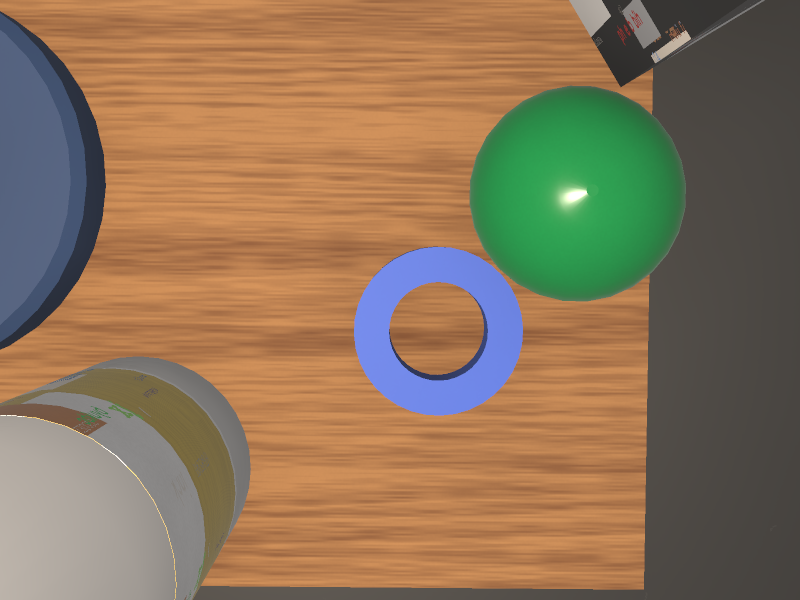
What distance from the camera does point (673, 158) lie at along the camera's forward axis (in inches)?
15.31

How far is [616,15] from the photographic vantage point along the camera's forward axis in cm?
39.0

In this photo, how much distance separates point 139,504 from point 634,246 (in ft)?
0.559

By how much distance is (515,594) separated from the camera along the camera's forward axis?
0.447 metres

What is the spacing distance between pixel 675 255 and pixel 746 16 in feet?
0.273

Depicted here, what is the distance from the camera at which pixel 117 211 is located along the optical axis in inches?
17.35

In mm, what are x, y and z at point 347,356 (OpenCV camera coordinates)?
(-18, 19, 443)

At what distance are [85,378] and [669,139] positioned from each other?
185 millimetres

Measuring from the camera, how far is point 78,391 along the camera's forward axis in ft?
1.121

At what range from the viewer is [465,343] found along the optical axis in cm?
44.3

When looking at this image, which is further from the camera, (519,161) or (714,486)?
(714,486)

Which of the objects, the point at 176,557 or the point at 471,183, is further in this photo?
the point at 471,183

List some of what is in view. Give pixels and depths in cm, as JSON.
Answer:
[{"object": "ball", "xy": [577, 193], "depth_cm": 37.4}]

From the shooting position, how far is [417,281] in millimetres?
423

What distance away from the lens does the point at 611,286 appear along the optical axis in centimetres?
39.3

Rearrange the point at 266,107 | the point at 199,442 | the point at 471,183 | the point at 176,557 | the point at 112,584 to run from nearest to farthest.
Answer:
the point at 112,584, the point at 176,557, the point at 199,442, the point at 471,183, the point at 266,107

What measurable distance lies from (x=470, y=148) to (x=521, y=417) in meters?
0.092

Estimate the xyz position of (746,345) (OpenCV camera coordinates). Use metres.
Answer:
(0.117, 0.015, 0.444)
